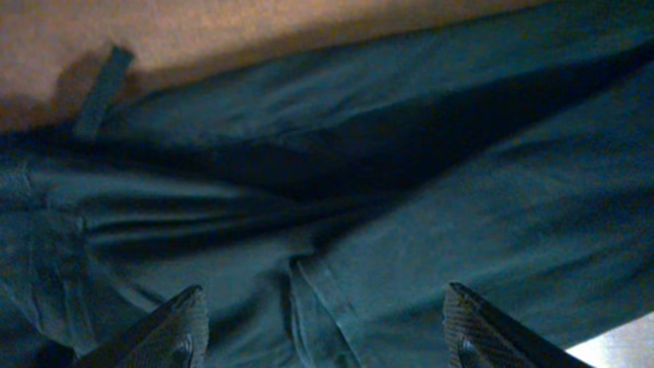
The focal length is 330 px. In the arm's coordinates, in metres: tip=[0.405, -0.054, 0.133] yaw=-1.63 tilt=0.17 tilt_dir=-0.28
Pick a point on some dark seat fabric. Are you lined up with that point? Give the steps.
Dark seat fabric: pixel (355, 174)
Spot straight below the gripper: (319, 178)
Offset right in the image: about 0.024 m
Offset up in the image: about 0.002 m
Image right, in the arm's axes = (cos(yaw), sin(yaw)) = (cos(-1.63), sin(-1.63)) = (-0.059, -0.998)
Image up, in the arm's axes = (-sin(yaw), cos(yaw)) = (0.998, -0.059)
Move = offset right * image right + offset up * image up = 0.024 * (-0.059, -0.998) + 0.002 * (0.998, -0.059) = (0.001, -0.024) m
New position = tip + move = (0.405, -0.054) + (0.001, -0.024) = (0.406, -0.078) m
Length of the move = sqrt(0.001^2 + (-0.024)^2) = 0.024 m
Lined up (within 0.02 m)? 0.024 >= 0.02, so no
